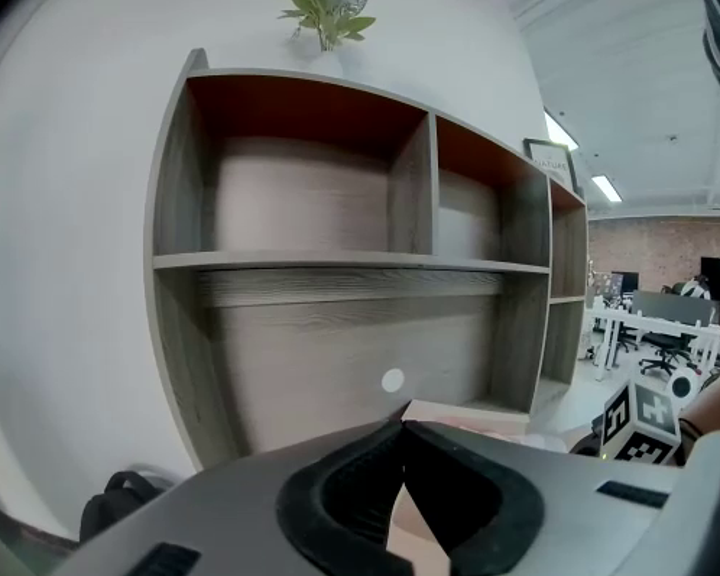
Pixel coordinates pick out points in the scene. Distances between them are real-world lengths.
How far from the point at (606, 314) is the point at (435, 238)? 273.7 cm
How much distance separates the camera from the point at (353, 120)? 29.6 cm
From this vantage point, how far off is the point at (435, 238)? 27.0 cm
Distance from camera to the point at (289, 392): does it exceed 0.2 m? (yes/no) yes
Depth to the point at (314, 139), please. 34.4 cm
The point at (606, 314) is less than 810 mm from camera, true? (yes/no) no
